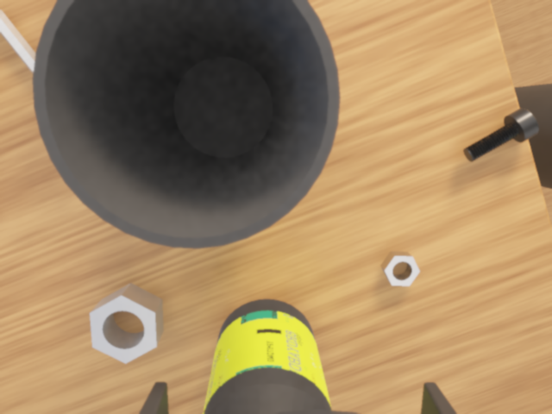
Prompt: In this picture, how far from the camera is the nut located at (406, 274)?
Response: 23.4 cm

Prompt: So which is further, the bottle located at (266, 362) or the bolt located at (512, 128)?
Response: The bolt

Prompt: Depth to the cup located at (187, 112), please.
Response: 21.4 cm

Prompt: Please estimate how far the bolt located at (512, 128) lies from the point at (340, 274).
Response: 11.1 cm

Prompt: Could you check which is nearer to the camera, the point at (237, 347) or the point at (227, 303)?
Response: The point at (237, 347)

